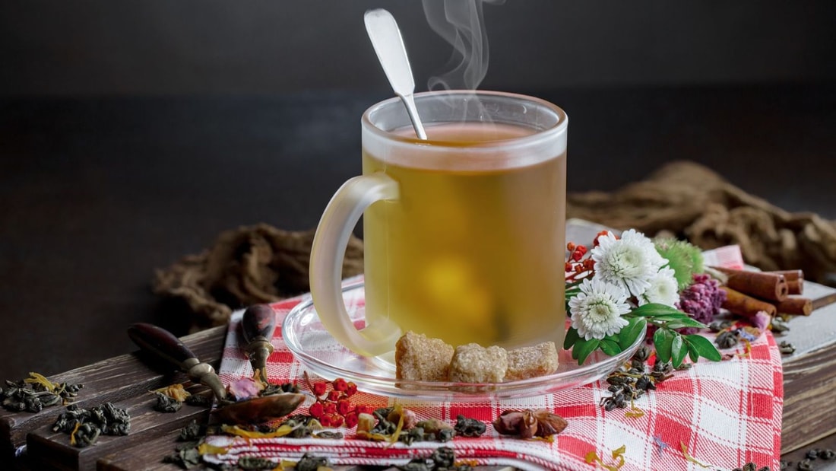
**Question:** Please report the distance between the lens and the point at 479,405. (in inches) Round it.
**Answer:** 23 inches

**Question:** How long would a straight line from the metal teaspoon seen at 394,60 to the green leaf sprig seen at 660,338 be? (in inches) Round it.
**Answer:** 6 inches

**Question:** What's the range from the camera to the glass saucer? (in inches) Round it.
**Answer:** 24 inches

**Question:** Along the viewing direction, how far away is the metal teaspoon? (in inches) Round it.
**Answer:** 24 inches

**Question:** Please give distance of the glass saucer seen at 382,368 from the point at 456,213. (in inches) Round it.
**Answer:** 3 inches

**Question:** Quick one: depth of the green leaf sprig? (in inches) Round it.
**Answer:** 25 inches

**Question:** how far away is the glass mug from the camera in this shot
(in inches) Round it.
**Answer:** 23 inches

